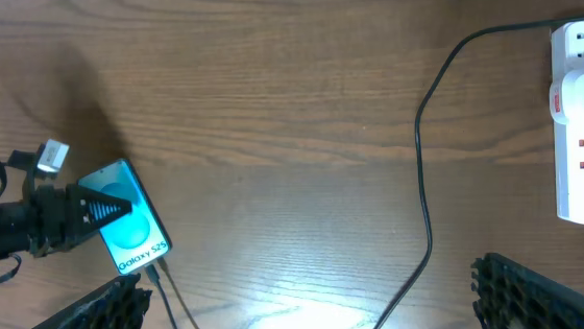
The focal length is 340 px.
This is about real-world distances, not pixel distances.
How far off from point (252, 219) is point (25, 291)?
15.31 inches

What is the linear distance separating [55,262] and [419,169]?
0.535 meters

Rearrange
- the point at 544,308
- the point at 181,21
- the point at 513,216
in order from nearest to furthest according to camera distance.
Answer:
the point at 544,308 → the point at 513,216 → the point at 181,21

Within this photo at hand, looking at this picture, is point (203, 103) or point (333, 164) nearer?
point (333, 164)

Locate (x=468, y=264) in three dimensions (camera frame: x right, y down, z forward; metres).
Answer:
(0.201, 0.114, 0.379)

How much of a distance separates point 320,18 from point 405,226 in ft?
0.895

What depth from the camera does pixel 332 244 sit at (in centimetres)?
41.4

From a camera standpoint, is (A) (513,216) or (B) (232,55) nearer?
(A) (513,216)

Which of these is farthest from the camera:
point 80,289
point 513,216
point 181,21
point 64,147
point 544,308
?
point 80,289

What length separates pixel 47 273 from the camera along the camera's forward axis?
50.8 centimetres

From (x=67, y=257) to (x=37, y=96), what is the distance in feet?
0.814

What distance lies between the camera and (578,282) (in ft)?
1.165

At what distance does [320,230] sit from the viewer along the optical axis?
1.369 feet

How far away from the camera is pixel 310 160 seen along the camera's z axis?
422 millimetres

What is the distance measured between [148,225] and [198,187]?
8.7cm

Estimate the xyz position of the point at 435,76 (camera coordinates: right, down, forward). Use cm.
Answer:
(16.6, -10.1, 39.0)

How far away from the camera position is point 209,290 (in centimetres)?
45.0

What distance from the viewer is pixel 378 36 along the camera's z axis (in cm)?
40.5

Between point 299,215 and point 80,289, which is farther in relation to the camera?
point 80,289

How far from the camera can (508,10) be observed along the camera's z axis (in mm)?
374

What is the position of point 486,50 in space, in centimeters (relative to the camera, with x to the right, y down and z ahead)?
(22.0, -12.8, 37.8)

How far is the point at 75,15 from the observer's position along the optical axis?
0.502 m

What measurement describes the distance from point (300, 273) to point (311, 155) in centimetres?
14.8
